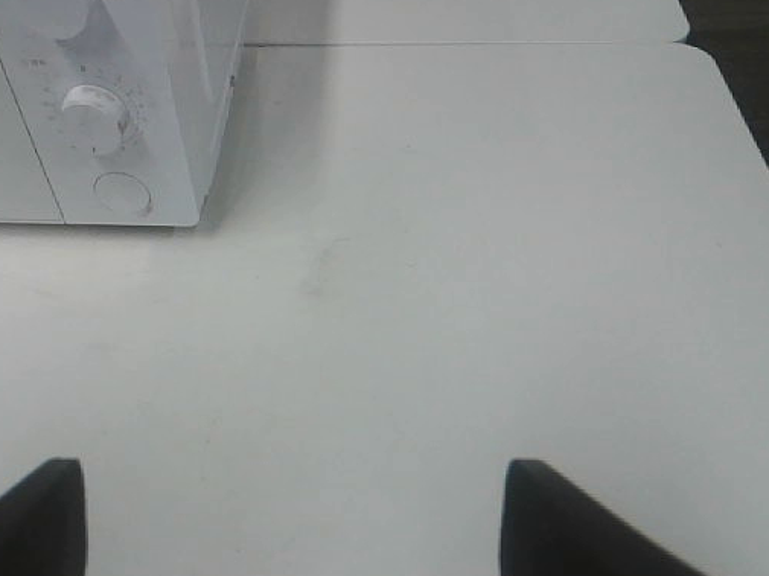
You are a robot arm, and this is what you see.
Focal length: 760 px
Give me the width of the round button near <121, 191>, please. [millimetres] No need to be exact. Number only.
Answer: 35
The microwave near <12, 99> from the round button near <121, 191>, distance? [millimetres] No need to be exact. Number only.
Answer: 83
